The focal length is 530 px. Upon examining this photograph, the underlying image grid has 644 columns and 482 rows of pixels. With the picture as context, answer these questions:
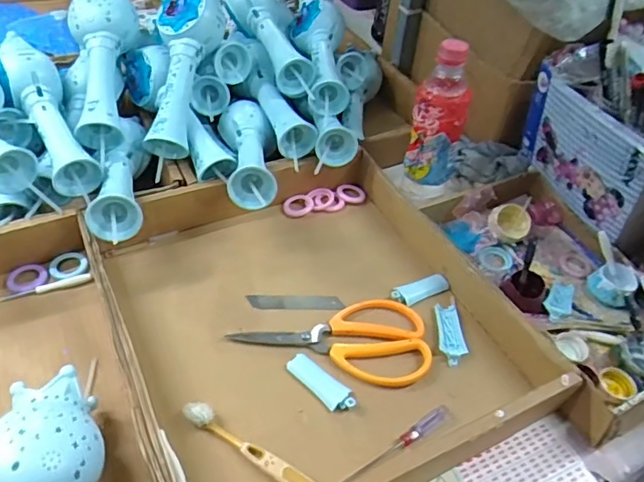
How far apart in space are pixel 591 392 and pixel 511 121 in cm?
37.7

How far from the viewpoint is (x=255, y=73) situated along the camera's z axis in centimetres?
69.2

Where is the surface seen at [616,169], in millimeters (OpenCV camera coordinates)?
(305, -74, 551)

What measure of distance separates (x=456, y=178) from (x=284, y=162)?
0.792 ft

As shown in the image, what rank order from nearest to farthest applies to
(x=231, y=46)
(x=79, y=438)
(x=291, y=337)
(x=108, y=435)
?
1. (x=79, y=438)
2. (x=108, y=435)
3. (x=291, y=337)
4. (x=231, y=46)

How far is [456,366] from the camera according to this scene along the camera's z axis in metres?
0.505

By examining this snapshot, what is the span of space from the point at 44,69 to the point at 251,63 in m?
0.238

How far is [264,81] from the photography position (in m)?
0.684

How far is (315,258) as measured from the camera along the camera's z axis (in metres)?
0.598

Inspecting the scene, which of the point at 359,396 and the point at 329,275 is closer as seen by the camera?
the point at 359,396

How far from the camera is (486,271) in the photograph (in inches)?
23.42

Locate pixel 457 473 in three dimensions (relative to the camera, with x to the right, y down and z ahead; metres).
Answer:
(0.113, 0.194, 0.444)

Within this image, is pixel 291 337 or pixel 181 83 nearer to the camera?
pixel 291 337

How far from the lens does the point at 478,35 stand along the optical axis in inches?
27.05

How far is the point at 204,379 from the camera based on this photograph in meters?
0.471

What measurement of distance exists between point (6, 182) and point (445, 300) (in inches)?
18.47

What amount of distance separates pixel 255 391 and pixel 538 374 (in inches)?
10.30

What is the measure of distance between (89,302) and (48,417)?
0.574 ft

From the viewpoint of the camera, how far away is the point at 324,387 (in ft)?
1.571

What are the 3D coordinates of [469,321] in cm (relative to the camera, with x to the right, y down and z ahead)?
(15.5, 8.4, 55.8)

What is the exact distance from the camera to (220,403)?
0.458m

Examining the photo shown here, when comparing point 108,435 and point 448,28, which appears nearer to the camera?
point 108,435

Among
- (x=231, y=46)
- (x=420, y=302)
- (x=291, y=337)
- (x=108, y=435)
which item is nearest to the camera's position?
(x=108, y=435)
